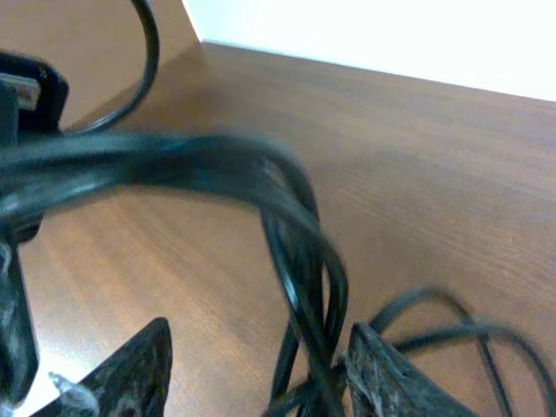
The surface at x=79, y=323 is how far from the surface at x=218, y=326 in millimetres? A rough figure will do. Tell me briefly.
roughly 166 mm
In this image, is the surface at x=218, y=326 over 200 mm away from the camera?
yes
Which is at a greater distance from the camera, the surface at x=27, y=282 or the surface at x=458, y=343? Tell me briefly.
That would be the surface at x=27, y=282.
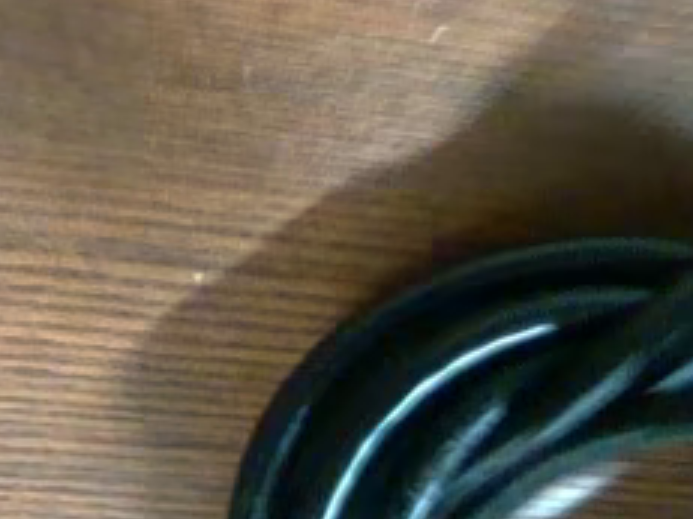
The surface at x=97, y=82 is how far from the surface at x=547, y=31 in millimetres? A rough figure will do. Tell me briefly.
roughly 55 mm
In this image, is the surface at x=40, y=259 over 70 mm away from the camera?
yes
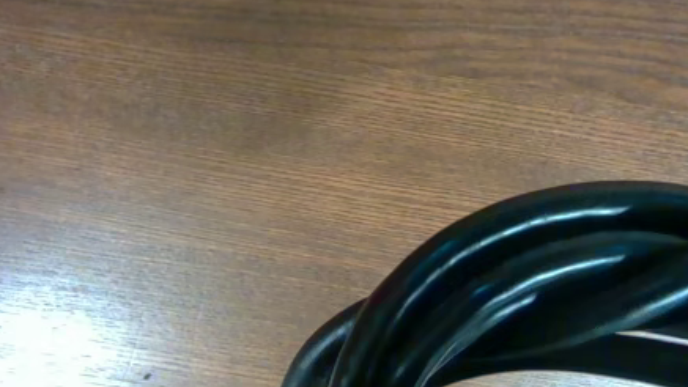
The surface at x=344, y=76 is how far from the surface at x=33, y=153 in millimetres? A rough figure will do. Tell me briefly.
roughly 164 mm
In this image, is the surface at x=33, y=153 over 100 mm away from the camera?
yes
